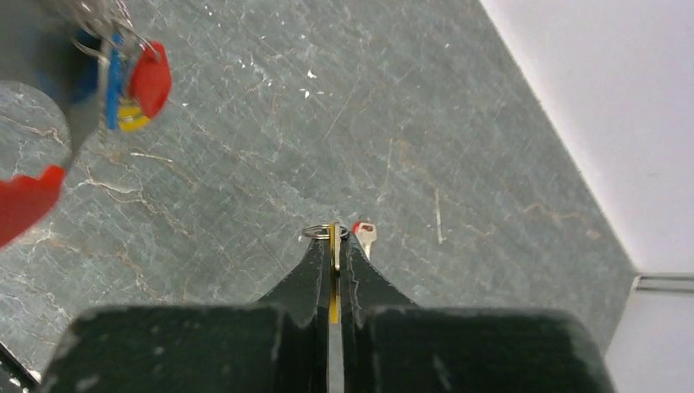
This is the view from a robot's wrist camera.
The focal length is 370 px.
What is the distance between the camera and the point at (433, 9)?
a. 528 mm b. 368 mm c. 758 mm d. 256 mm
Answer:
a.
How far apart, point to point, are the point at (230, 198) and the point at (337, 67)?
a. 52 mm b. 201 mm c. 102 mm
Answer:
b.
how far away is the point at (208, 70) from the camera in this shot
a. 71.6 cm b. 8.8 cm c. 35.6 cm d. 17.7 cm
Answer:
c.
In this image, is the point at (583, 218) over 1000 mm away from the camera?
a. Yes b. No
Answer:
b.
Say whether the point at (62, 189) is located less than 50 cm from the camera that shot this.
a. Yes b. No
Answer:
a.
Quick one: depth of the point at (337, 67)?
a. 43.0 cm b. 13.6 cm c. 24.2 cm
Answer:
a.
